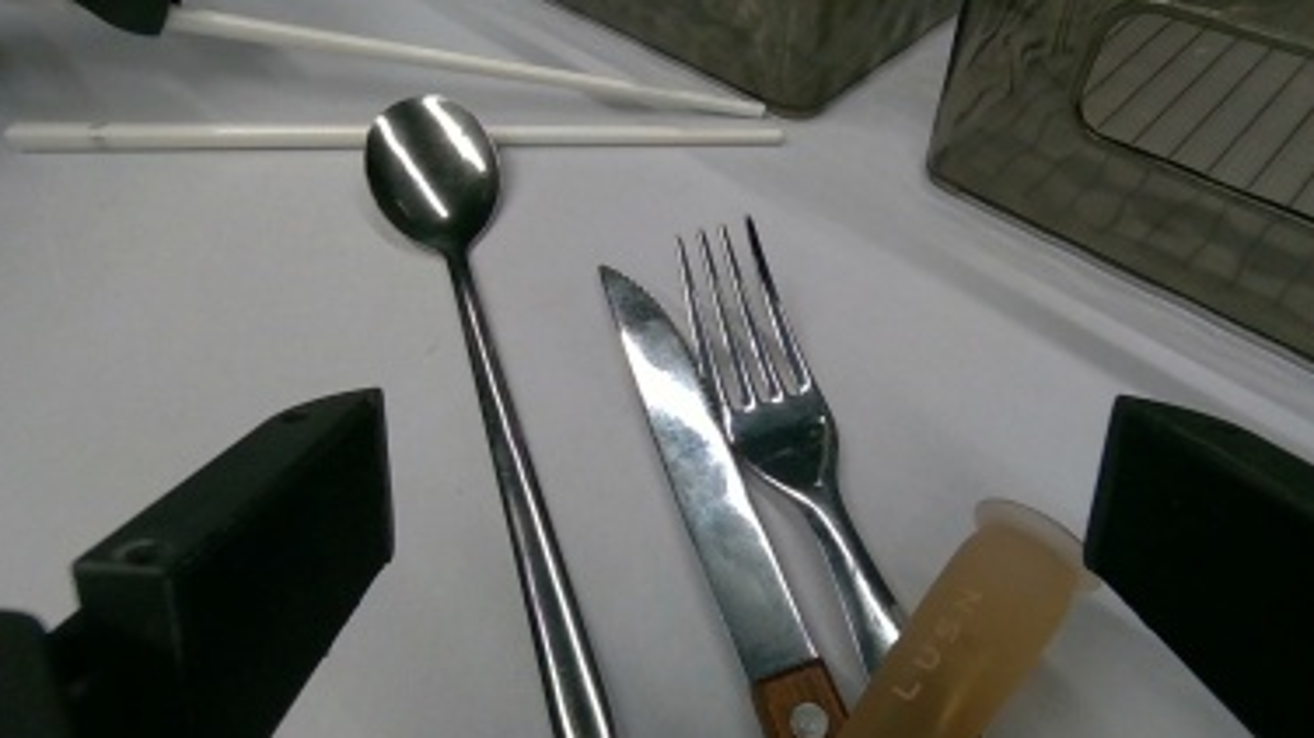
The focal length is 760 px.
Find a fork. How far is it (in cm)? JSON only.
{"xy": [777, 421], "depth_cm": 16.2}
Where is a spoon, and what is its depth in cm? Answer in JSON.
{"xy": [431, 152], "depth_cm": 20.9}
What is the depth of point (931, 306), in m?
0.18
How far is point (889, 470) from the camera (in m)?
0.15
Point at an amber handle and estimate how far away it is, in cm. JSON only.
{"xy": [798, 701], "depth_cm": 12.2}
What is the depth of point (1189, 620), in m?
0.07
